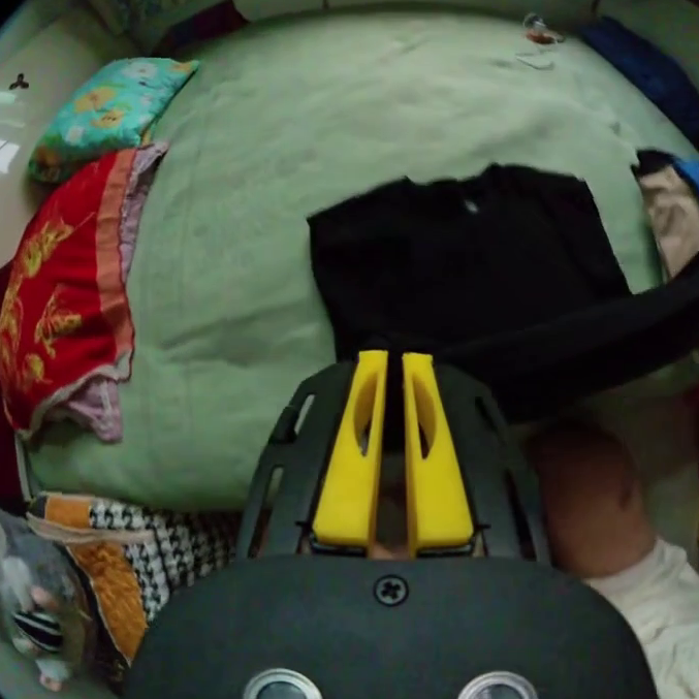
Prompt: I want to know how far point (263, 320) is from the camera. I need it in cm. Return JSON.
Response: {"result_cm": 46.6}

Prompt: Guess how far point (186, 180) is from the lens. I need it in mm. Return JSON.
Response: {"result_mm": 576}

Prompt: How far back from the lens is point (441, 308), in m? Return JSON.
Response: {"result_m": 0.421}

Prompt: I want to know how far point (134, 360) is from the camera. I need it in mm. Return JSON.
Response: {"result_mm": 476}

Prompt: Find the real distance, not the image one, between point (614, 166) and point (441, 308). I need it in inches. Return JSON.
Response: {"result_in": 26.2}

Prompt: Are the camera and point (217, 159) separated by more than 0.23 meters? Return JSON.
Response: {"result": true}

